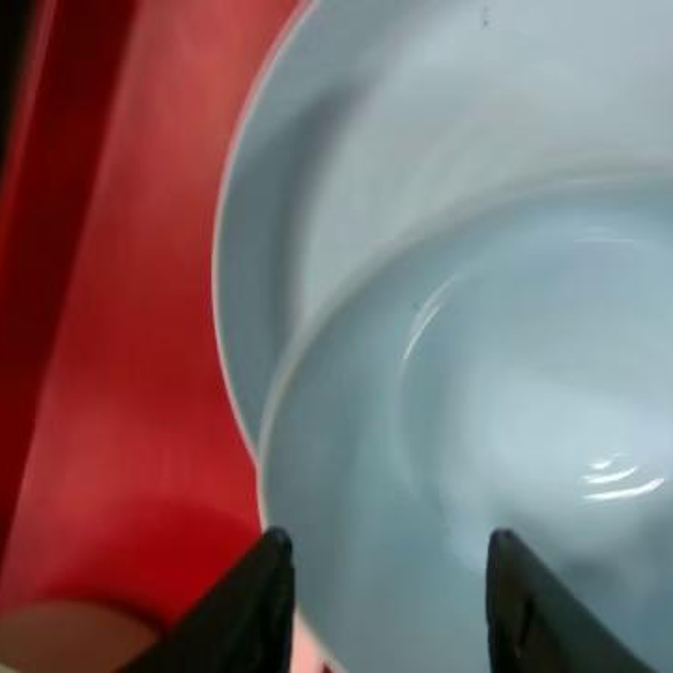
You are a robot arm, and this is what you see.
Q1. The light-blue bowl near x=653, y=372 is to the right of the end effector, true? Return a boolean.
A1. true

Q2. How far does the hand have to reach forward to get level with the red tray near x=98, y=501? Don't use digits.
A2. eight centimetres

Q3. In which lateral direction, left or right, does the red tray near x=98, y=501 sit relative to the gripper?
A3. left

